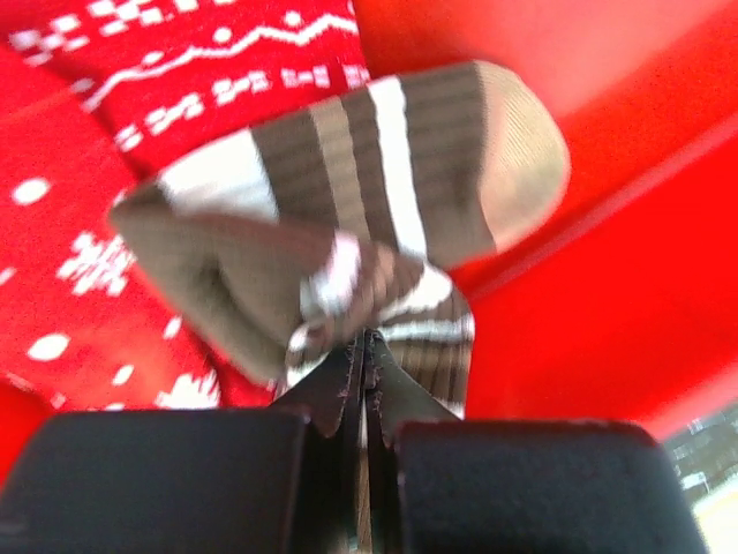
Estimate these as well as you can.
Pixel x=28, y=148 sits 10 centimetres from the camera.
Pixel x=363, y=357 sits 11 centimetres from the camera.
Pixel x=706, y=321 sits 14 centimetres from the camera.
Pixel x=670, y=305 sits 15 centimetres from the camera.
